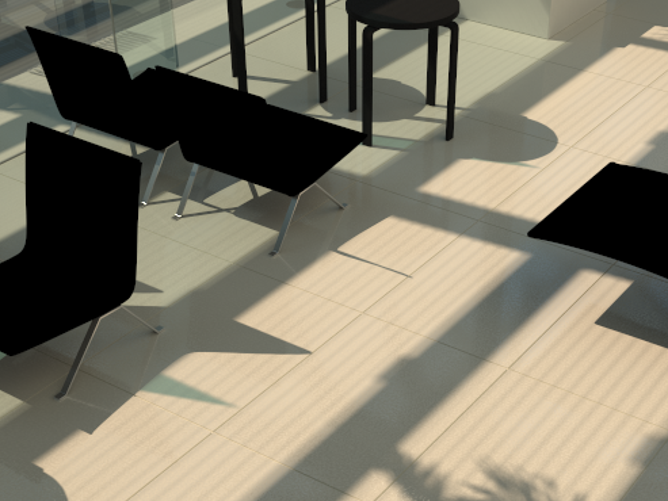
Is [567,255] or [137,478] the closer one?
[137,478]

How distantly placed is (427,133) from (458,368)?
8.25 ft

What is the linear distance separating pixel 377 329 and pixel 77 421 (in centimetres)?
149

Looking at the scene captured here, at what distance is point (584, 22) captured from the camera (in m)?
9.27

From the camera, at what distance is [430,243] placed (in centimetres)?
643

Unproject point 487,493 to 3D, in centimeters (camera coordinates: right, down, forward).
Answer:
(62, 98, 469)

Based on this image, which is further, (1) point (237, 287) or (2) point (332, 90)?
(2) point (332, 90)

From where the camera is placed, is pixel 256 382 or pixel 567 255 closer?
pixel 256 382

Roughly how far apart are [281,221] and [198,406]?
170 cm

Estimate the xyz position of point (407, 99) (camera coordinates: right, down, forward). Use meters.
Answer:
(0.49, -0.98, 8.05)

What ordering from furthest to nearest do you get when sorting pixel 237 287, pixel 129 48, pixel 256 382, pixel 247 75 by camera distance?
pixel 247 75 → pixel 129 48 → pixel 237 287 → pixel 256 382

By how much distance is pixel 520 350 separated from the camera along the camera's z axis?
556cm

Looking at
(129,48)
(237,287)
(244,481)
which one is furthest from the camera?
(129,48)

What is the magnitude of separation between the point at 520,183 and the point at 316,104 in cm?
164

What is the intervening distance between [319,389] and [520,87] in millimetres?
3631

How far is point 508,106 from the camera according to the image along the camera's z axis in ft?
26.1

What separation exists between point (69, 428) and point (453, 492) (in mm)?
1683

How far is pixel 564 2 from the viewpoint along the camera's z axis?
29.5ft

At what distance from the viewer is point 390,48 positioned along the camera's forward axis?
8.83 metres

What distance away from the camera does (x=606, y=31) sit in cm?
910

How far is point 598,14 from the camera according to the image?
942 centimetres

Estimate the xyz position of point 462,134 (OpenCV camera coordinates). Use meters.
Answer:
(0.81, -0.71, 7.59)

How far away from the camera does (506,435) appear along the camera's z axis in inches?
197
